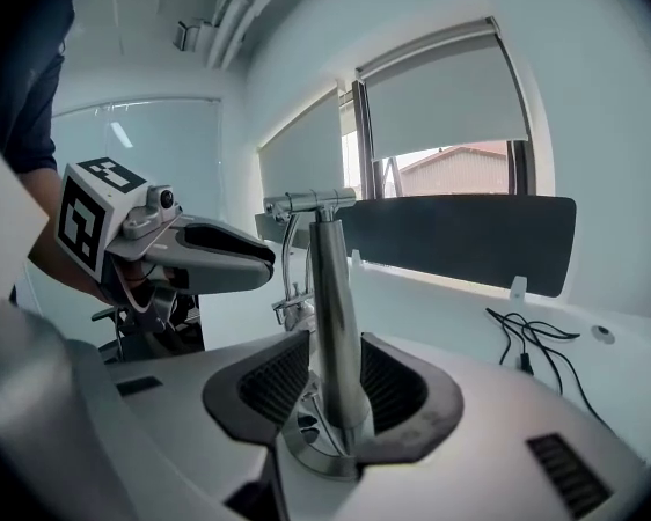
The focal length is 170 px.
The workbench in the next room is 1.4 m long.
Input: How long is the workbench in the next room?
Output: The workbench in the next room is 1.4 m long.
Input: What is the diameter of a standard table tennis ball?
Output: A standard table tennis ball is 40 mm in diameter.
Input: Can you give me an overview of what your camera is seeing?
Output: I see a bright room with white walls, and windows with roller blinds partly lowered. A shiny metal post stands between dark gripper jaws in the foreground, with a black cable lying on a white surface to the right. On the left, a person's arm is near a grey device with a cube carrying black-and-white square markers.
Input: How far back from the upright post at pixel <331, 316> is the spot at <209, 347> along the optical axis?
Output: 204 millimetres
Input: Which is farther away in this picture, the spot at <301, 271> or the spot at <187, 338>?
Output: the spot at <187, 338>
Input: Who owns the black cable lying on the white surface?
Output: Can't tell from the photo.
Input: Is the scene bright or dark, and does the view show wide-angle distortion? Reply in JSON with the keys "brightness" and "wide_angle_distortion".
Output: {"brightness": "bright", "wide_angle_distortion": true}
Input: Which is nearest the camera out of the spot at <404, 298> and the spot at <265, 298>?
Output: the spot at <404, 298>
